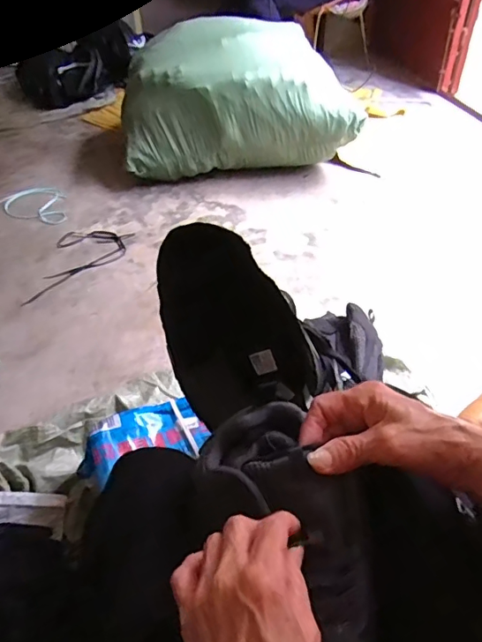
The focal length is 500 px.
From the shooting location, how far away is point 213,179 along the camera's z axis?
5.694 ft

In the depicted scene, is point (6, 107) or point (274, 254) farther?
point (6, 107)

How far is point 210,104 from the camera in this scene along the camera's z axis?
1500mm

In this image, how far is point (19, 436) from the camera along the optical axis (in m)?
0.86

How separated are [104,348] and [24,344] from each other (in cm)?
20.6

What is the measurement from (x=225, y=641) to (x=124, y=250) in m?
1.25

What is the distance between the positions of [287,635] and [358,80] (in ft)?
8.53

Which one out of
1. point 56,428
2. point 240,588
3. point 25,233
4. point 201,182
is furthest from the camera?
point 201,182

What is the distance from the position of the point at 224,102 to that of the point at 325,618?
4.714ft

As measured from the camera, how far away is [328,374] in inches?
20.49

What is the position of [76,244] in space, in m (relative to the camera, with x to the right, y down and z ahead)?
(-0.486, -0.226, 1.463)

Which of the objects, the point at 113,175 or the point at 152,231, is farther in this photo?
the point at 113,175

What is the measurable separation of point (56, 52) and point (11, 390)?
5.990ft

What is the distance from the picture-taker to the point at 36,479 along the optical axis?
84.4 cm

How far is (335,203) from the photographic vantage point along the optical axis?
160.0 cm

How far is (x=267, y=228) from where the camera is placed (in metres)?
1.49

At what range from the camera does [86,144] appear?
1.91 metres

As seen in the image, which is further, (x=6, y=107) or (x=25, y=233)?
(x=6, y=107)

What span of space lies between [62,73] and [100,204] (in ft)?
3.47

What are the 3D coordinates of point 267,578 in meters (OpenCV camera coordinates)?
(0.014, 0.142, 0.272)

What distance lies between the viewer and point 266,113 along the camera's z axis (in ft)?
4.97

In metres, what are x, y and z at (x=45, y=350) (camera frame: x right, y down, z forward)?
(-0.471, 0.071, 1.194)

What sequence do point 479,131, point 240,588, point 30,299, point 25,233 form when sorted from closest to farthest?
point 240,588 → point 30,299 → point 25,233 → point 479,131
